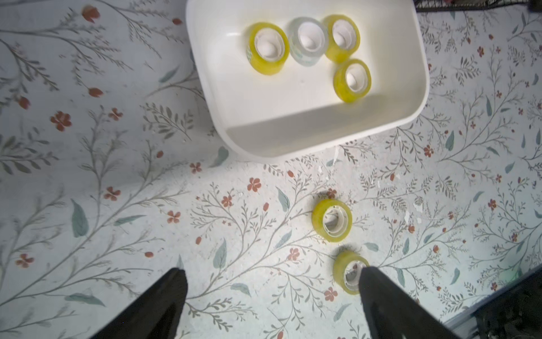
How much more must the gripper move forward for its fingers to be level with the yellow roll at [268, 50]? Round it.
Roughly 21 centimeters
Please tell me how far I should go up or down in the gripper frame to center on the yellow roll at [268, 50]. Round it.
Up by 10 centimeters
